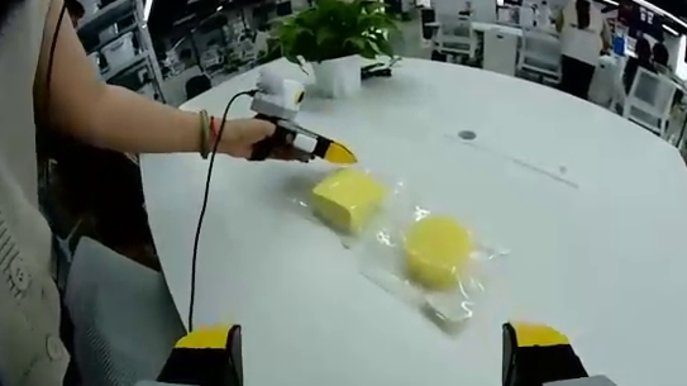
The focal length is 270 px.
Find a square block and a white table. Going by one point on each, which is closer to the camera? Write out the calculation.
Square block: at (348, 195), depth ≈ 36.3 cm
White table: at (573, 228), depth ≈ 31.5 cm
Depths: 31.5 < 36.3
Closer: white table
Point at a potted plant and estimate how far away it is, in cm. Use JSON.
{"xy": [333, 38], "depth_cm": 61.8}
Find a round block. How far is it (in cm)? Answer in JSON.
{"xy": [438, 249], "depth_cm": 28.3}
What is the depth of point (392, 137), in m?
0.55
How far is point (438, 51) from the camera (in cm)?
291.9
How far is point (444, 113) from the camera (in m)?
0.62
